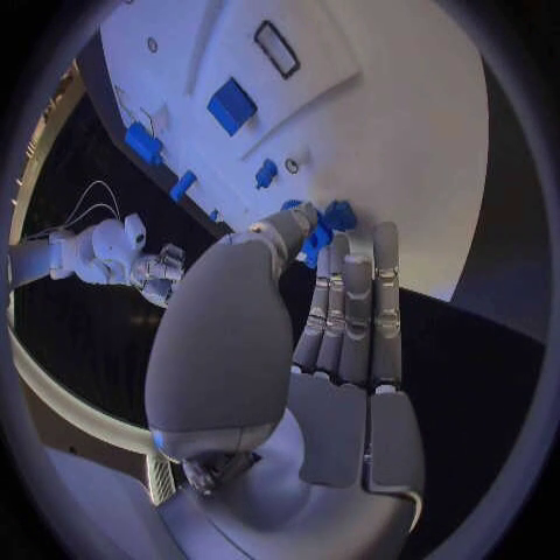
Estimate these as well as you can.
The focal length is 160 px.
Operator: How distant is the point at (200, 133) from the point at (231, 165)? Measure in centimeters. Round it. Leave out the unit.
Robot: 4
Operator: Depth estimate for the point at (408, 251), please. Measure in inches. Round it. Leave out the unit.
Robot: 4
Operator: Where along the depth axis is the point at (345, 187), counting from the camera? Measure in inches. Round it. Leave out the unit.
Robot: 4
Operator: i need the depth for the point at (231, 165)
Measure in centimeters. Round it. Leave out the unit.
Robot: 14
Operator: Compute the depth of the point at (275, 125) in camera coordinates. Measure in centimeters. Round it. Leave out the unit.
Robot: 8
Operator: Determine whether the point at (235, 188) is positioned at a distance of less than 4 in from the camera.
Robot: No
